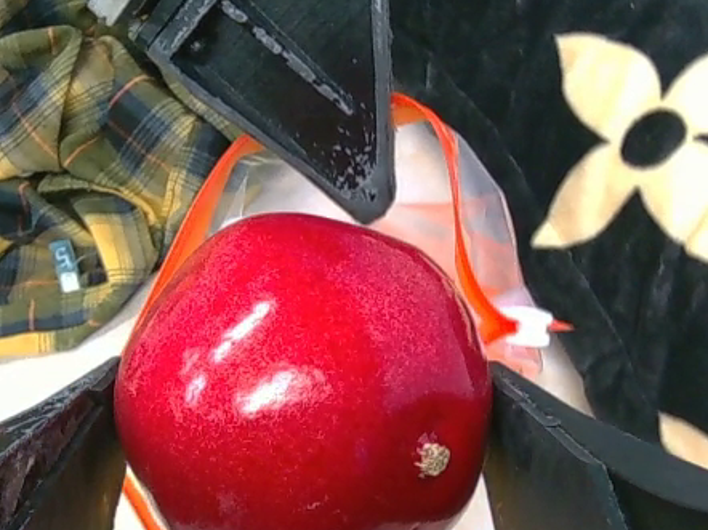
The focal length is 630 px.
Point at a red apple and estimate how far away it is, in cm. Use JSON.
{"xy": [303, 394], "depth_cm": 10.0}
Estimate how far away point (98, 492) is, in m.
0.120
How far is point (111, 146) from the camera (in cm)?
42.2
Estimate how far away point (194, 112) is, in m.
0.431
